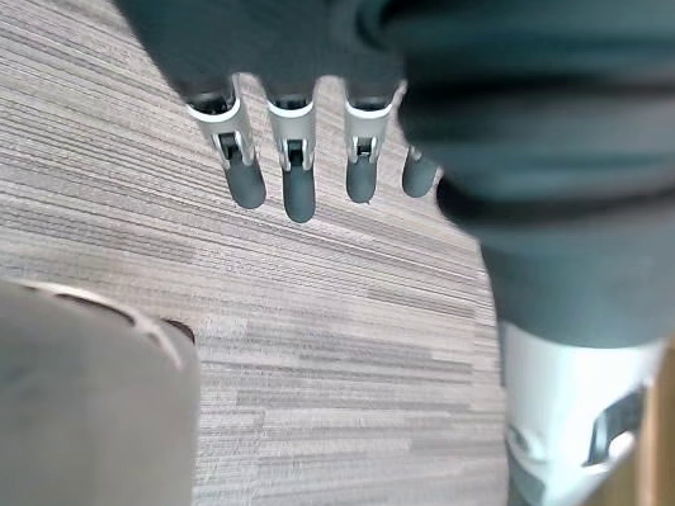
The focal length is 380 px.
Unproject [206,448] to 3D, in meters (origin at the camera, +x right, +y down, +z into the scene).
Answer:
(-0.182, 0.270, 0.520)

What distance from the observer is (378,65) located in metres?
0.084

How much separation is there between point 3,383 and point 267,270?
47.6cm

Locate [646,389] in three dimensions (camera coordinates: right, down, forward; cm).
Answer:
(5.3, 2.4, 6.6)

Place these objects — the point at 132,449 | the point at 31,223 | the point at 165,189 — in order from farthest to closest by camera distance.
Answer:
the point at 165,189 → the point at 31,223 → the point at 132,449

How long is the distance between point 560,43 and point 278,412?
2.008 ft

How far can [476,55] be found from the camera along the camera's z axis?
0.057 m

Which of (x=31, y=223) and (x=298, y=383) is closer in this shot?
(x=31, y=223)

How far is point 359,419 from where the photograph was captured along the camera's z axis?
668 mm

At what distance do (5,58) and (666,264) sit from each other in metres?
0.632

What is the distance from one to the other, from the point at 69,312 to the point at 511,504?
102.6 centimetres

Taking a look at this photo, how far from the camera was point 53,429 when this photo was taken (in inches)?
5.14

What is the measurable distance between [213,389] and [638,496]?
726mm

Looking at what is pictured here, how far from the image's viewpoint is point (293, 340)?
2.007 ft

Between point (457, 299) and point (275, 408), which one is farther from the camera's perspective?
point (457, 299)

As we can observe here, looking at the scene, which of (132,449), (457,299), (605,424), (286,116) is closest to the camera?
(605,424)

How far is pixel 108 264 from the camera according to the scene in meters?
0.483

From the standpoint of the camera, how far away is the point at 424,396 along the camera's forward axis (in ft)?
2.479

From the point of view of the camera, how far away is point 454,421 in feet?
2.606

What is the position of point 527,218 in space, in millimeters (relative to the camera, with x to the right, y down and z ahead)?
(30, -5, 61)

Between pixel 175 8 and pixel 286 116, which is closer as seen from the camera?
pixel 175 8

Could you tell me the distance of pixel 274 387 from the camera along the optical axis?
1.923ft

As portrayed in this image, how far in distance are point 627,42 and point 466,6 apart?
21 millimetres
